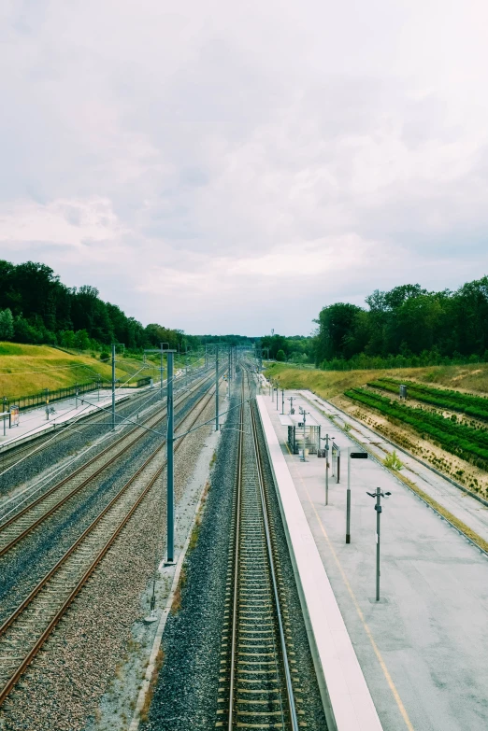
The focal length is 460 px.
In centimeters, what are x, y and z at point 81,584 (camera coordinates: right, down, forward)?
(-505, 684, 1443)

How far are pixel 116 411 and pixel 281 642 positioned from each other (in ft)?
139

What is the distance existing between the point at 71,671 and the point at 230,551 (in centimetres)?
733

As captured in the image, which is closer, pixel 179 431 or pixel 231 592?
pixel 231 592

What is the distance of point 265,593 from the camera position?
14.4m

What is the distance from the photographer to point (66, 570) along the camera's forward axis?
15.5 metres

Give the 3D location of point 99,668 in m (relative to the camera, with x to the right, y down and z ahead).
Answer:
(-3.41, 7.17, 10.94)

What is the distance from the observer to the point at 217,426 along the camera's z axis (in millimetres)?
40844

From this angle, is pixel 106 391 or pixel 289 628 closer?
pixel 289 628

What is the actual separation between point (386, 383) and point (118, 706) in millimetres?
58654

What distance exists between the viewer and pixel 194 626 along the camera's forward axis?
41.5 feet

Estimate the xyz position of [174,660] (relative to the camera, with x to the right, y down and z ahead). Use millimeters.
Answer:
(-1695, 7189, 11273)

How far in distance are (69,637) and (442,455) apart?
1095 inches

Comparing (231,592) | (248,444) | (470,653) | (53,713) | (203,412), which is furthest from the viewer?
(203,412)

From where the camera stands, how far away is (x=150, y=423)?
43906mm

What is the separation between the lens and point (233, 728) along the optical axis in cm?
927

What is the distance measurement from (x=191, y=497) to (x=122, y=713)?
1346 cm

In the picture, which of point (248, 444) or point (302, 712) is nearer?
point (302, 712)

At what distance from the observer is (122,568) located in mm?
15727

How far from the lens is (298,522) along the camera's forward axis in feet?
64.4

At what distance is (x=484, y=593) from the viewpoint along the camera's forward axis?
46.7 feet

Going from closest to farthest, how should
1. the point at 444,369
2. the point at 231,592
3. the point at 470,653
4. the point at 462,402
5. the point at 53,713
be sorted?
the point at 53,713 < the point at 470,653 < the point at 231,592 < the point at 462,402 < the point at 444,369

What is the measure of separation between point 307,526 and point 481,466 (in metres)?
15.3
